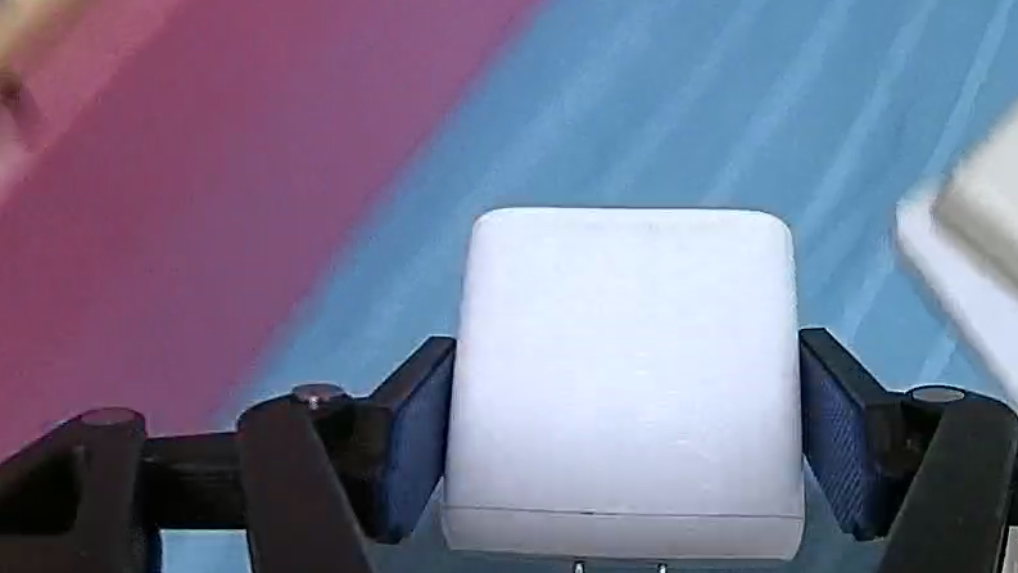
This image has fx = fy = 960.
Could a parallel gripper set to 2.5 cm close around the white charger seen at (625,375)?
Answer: No
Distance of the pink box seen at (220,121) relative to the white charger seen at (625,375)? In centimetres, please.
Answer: Around 10.1 cm.
